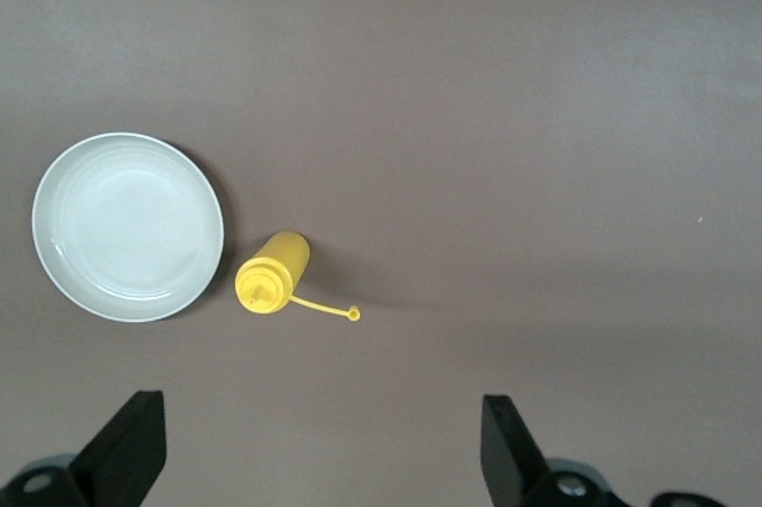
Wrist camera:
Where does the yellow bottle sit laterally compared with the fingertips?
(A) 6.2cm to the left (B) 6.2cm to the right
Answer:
A
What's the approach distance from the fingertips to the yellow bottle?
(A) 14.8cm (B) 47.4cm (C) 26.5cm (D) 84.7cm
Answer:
C
